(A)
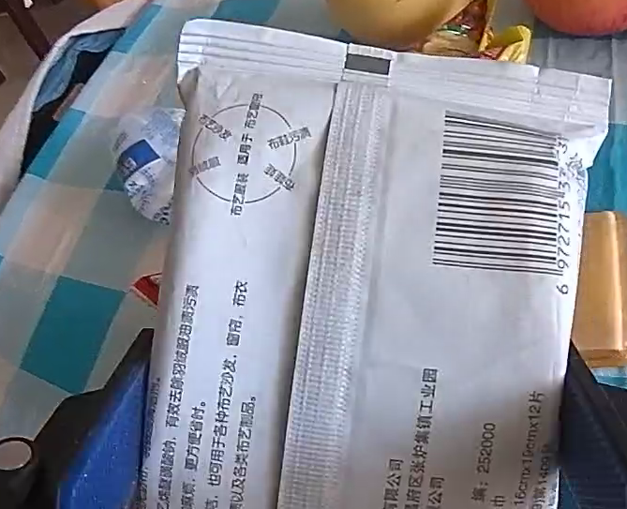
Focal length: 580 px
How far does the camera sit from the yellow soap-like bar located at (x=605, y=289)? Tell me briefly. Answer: Estimated at 18.2 centimeters.
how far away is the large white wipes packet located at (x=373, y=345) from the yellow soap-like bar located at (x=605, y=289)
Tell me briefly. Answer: Looks like 12.2 centimeters.
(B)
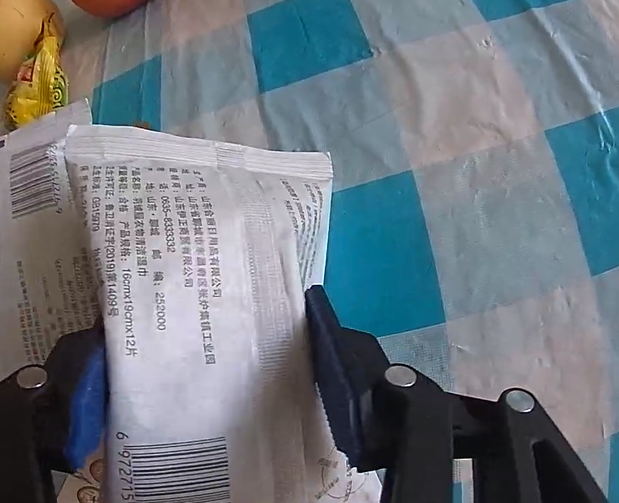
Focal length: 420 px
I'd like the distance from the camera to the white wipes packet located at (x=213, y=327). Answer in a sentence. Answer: Its depth is about 10.3 centimeters.
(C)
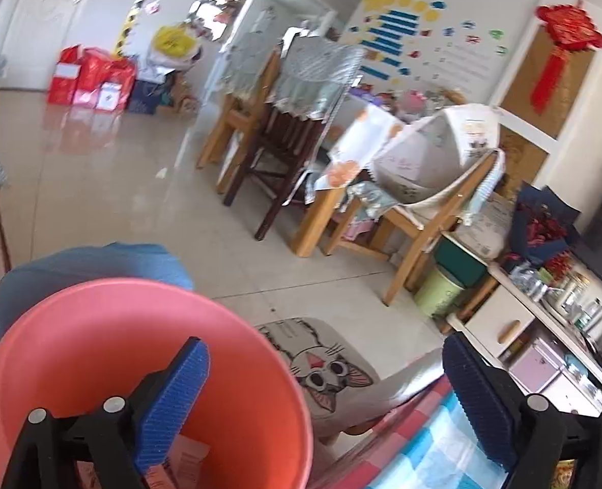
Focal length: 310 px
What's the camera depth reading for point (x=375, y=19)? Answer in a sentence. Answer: The camera is 205.3 centimeters from point (x=375, y=19).
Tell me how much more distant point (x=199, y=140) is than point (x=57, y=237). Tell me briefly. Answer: Close to 156.8 centimeters.
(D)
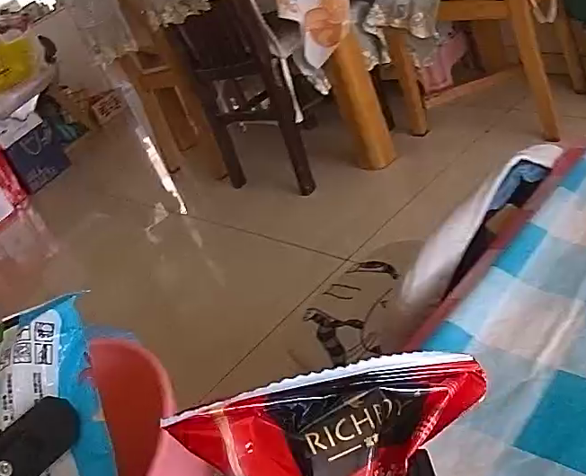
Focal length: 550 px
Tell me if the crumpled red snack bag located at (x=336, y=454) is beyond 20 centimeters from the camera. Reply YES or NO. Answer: NO.
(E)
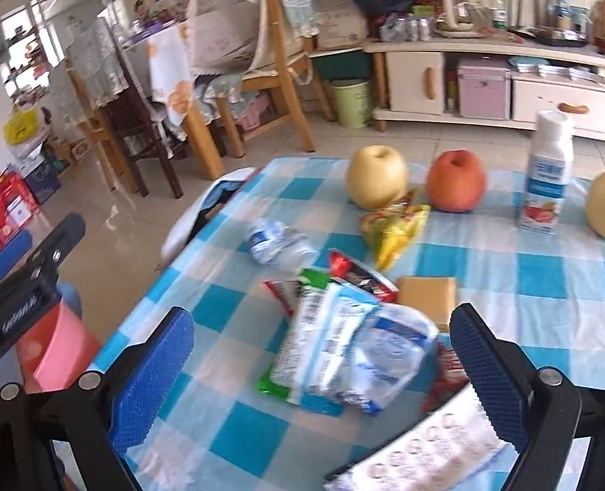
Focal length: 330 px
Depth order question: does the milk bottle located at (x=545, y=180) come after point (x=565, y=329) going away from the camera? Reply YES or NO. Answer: YES.
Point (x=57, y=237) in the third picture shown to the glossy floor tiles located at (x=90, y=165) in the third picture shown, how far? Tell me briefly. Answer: approx 67.5 centimeters
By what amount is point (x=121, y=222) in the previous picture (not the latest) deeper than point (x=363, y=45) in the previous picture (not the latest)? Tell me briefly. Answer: Roughly 50.4 centimeters.
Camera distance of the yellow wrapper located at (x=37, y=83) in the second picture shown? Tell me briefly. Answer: Close to 18.5 centimeters.
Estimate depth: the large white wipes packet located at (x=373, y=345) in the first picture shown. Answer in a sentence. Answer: The camera is 10.0 centimeters from the large white wipes packet located at (x=373, y=345) in the first picture shown.
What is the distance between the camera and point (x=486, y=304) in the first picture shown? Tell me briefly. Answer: Close to 9.8 centimeters.
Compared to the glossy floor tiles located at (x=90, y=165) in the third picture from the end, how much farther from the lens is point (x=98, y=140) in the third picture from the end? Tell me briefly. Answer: Around 28.6 centimeters deeper.
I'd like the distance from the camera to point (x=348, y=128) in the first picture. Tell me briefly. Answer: Roughly 10.9 centimeters from the viewpoint.
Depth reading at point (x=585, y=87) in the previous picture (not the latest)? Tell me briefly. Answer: About 151.8 centimeters.
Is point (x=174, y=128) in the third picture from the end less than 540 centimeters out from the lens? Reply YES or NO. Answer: YES.
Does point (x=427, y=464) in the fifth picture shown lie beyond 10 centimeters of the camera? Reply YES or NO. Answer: YES.
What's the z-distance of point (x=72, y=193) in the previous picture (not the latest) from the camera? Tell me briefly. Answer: Somewhere near 259.1 centimeters.
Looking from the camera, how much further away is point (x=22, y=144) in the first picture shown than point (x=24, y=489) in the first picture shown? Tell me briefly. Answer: About 30.5 centimeters.
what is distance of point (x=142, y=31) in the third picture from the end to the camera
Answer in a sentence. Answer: It's about 212.0 centimeters away.
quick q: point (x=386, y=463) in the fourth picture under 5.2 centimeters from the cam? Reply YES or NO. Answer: NO.
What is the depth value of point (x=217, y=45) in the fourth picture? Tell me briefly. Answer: About 143.4 centimeters from the camera.
